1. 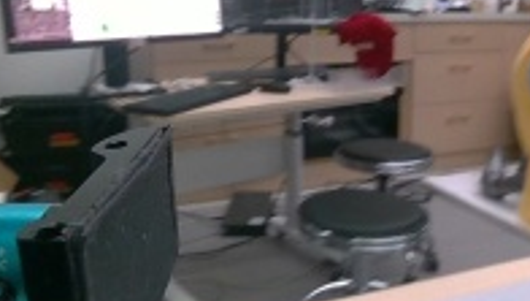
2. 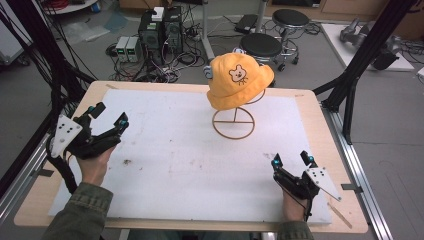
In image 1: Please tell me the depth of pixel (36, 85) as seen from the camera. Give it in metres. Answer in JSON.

{"answer_m": 2.98}

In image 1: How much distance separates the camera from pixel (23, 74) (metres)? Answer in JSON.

{"answer_m": 2.95}

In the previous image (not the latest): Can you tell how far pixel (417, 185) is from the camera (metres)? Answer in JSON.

{"answer_m": 2.93}

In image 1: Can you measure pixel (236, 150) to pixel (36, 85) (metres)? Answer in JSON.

{"answer_m": 1.41}

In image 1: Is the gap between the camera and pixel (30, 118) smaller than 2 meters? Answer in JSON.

{"answer": false}

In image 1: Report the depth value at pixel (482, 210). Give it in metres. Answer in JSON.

{"answer_m": 2.49}

